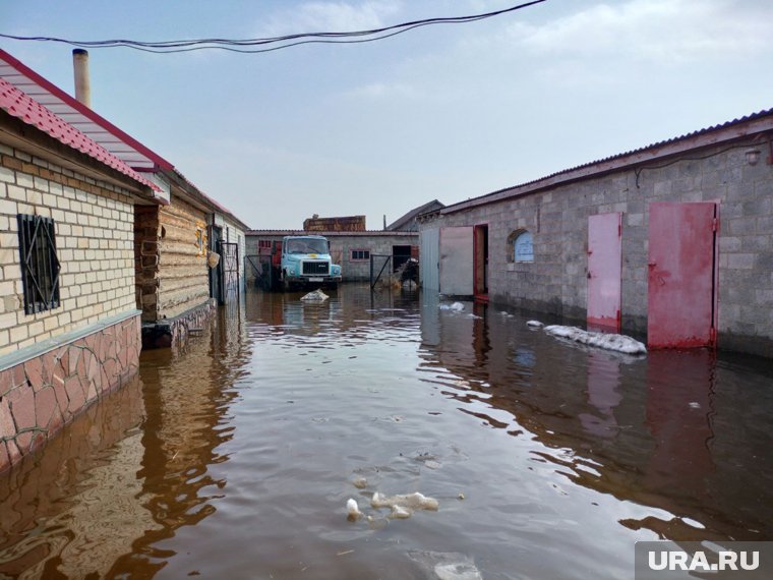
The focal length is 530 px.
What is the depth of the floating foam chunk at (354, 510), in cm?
314.1
